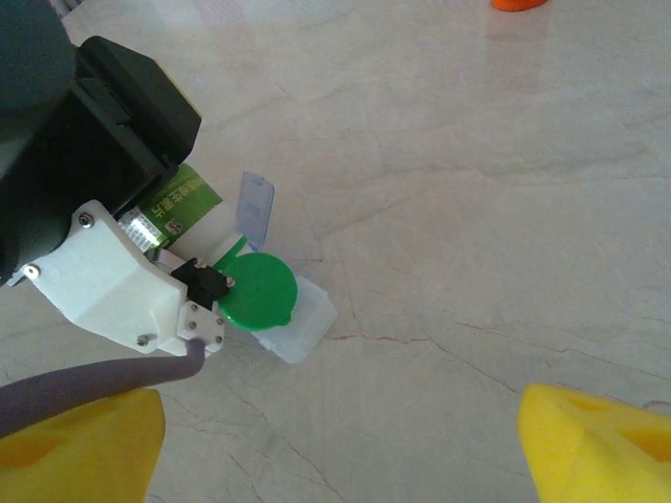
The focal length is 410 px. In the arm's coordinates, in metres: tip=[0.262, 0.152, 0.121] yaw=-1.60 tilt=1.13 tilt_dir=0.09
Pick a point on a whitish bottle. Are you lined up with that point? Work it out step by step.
Whitish bottle: at (187, 204)
Going straight down, the gripper lands at: (397, 483)
Offset right in the picture ≈ -0.077 m
Offset up in the picture ≈ 0.106 m
Picture right, in the arm's axes = (cos(yaw), sin(yaw)) = (cos(-1.60), sin(-1.60)) = (-0.029, -1.000)
Picture up, in the arm's axes = (-sin(yaw), cos(yaw)) = (1.000, -0.029)
Move = offset right × picture right + offset up × picture up = -0.077 × (-0.029, -1.000) + 0.106 × (1.000, -0.029) = (0.108, 0.074) m
Target = tip + move = (0.262, 0.152) + (0.108, 0.074) = (0.370, 0.226) m
Length of the move = √(0.108² + 0.074²) = 0.131 m
Lined up (within 0.02 m)? 0.131 ≥ 0.02, so no
